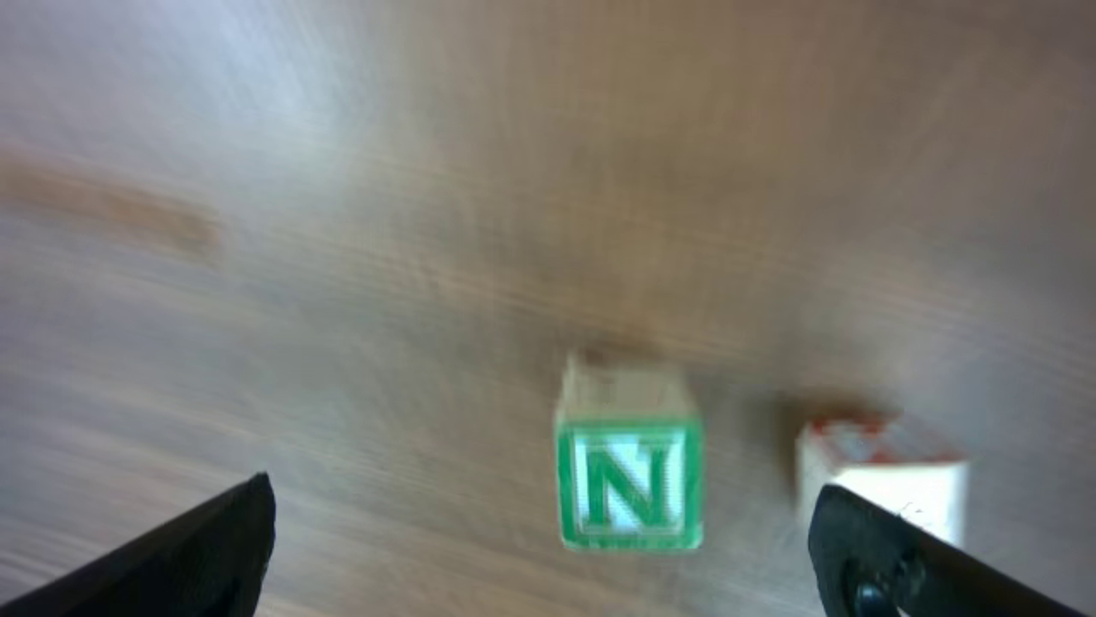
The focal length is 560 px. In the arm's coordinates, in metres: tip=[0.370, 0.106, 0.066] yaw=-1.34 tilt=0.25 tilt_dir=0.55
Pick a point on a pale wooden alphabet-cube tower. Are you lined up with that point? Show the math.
Pale wooden alphabet-cube tower: pixel (629, 431)
Going straight down, the gripper lands at: (550, 457)
Gap right in the picture ≈ 0.016 m
Gap up in the picture ≈ 0.007 m
Picture right, in the arm's axes = (cos(yaw), sin(yaw)) = (cos(-1.34), sin(-1.34)) = (0.229, -0.973)
Picture up, in the arm's axes = (-sin(yaw), cos(yaw)) = (0.973, 0.229)
Move = gap right * picture right + gap up * picture up = 0.016 * (0.229, -0.973) + 0.007 * (0.973, 0.229) = (0.010, -0.014) m
Target = tip + move = (0.370, 0.106) + (0.010, -0.014) = (0.380, 0.092) m
Distance to move = sqrt(0.010^2 + (-0.014)^2) = 0.017 m
Lined up (within 0.02 m)? 0.017 < 0.02, so yes
